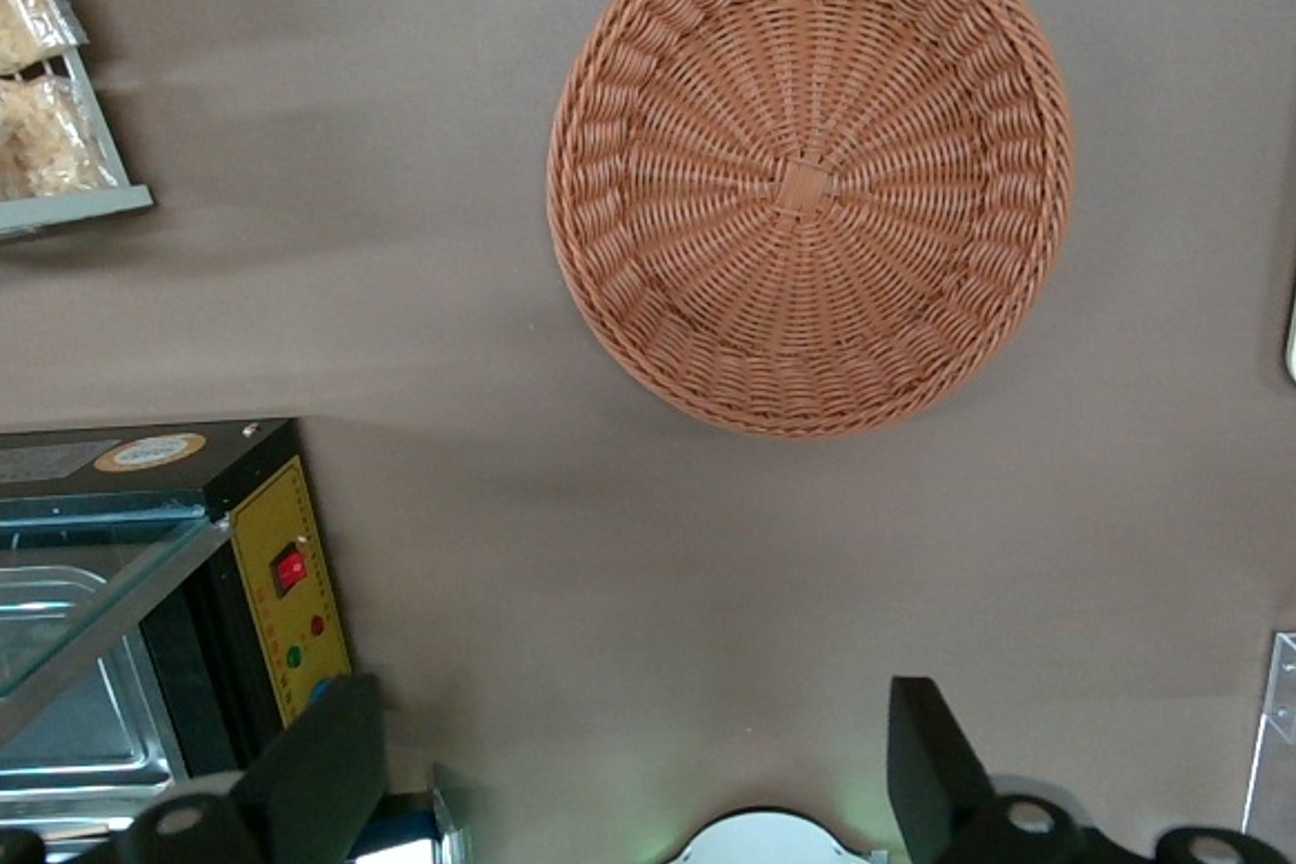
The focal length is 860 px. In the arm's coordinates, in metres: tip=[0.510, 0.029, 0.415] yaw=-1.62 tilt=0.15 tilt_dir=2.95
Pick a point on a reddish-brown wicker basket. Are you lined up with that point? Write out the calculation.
Reddish-brown wicker basket: at (808, 163)
Spot straight below the gripper: (696, 297)
Error right in the image ≈ 0.069 m
Error up in the image ≈ 0.081 m
Image right, in the arm's axes = (cos(yaw), sin(yaw)) = (cos(-1.62), sin(-1.62)) = (-0.049, -0.999)
Image up, in the arm's axes = (-sin(yaw), cos(yaw)) = (0.999, -0.049)
Move = error right × image right + error up × image up = 0.069 × (-0.049, -0.999) + 0.081 × (0.999, -0.049) = (0.078, -0.073) m
Goal = tip + move = (0.510, 0.029) + (0.078, -0.073) = (0.588, -0.044) m
Distance to move = √(0.078² + (-0.073)²) = 0.107 m
Lined up (within 0.02 m)? 0.107 ≥ 0.02, so no
